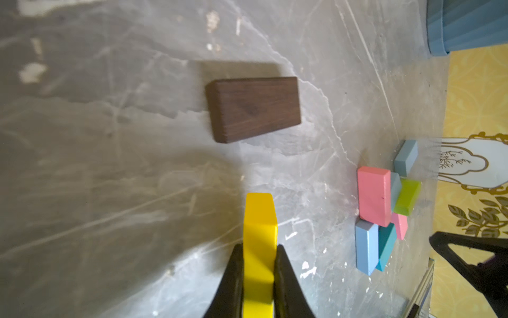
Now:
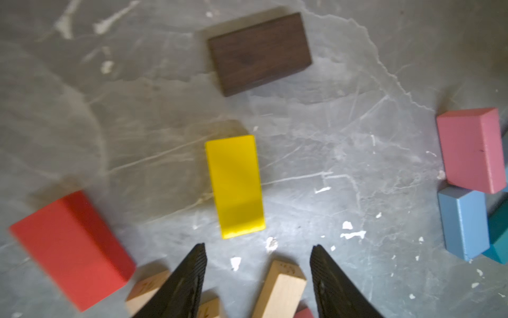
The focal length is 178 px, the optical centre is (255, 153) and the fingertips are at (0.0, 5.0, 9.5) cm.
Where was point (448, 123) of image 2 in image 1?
[364, 176]
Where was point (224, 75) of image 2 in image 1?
[230, 123]
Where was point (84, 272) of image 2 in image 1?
out of view
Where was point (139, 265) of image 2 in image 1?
out of view
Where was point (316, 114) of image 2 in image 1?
[292, 165]
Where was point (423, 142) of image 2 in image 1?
[350, 188]
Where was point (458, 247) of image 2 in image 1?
[365, 265]
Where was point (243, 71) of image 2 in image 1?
[248, 121]
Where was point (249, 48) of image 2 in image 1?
[255, 99]
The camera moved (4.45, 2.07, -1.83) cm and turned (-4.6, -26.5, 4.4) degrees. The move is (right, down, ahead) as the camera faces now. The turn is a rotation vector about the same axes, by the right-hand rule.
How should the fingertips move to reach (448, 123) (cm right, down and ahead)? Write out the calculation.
In image 1: (364, 176)
Lens distortion: small
Corrected for the turn = (364, 176) rotated by (4.6, 26.5, -4.4) degrees = (540, 153)
Shift in x = 540 − 448 = 92 px
Pixels from centre = 540 − 255 = 285 px
Depth = (focal length × move right − pixels from centre × move ahead) ÷ shift = (178 × 4.45 − 285 × (-1.83)) ÷ 92 = (792.1 − (-521.55)) ÷ 92 = 1313.65 ÷ 92 = 14.3 cm
Right of the camera ≈ 15.6 cm
Down from the camera ≈ -2.2 cm
Offset = (right, down, depth) − fingertips = (15.6, -2.2, 14.3) − (0.0, 5.0, 9.5) = (15.6, -7.2, 4.8) cm
Would the fingertips close on that exact spot? no
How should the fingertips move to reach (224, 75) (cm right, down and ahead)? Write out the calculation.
In image 1: (230, 123)
Lens distortion: small
Corrected for the turn = (230, 123) rotated by (4.6, 26.5, -4.4) degrees = (312, 105)
Shift in x = 312 − 224 = 88 px
Pixels from centre = 312 − 255 = 57 px
Depth = (focal length × move right − pixels from centre × move ahead) ÷ shift = (178 × 4.45 − 57 × (-1.83)) ÷ 88 = (792.1 − (-104.31)) ÷ 88 = 896.41 ÷ 88 = 10.2 cm
Right of the camera ≈ -1.8 cm
Down from the camera ≈ -4.2 cm
Offset = (right, down, depth) − fingertips = (-1.8, -4.2, 10.2) − (0.0, 5.0, 9.5) = (-1.8, -9.2, 0.7) cm
Would the fingertips close on that exact spot? no
